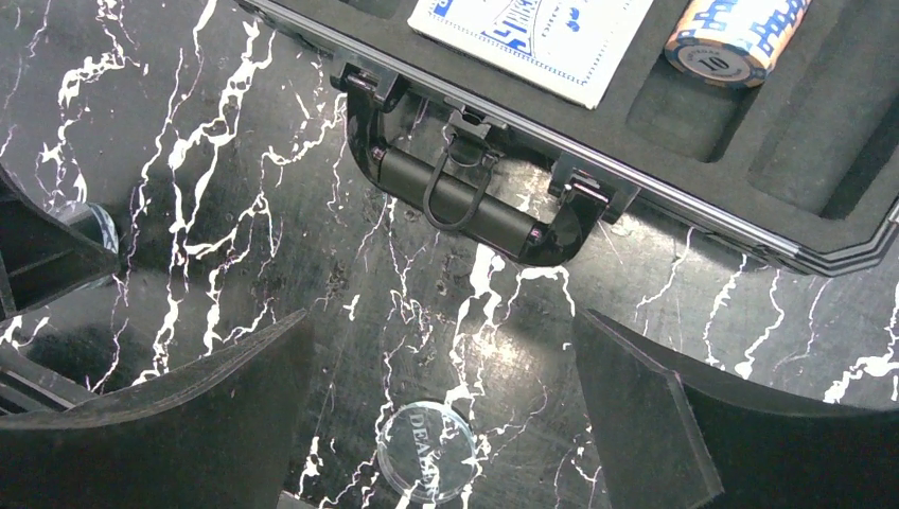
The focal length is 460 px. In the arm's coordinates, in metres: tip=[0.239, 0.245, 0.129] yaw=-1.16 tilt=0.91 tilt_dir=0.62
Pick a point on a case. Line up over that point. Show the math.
Case: at (765, 161)
Where the gripper would land: (487, 291)
Error right in the image ≈ 0.128 m
Error up in the image ≈ 0.059 m
Image right, in the arm's axes = (cos(yaw), sin(yaw)) = (cos(-1.16), sin(-1.16)) = (0.399, -0.917)
Image up, in the arm's axes = (-sin(yaw), cos(yaw)) = (0.917, 0.399)
Move = error right × image right + error up × image up = 0.128 × (0.399, -0.917) + 0.059 × (0.917, 0.399) = (0.105, -0.094) m
Target = tip + move = (0.239, 0.245) + (0.105, -0.094) = (0.344, 0.151) m
Distance to move = √(0.105² + (-0.094)²) = 0.141 m
Lined up before the move (within 0.02 m)? 0.141 ≥ 0.02, so no
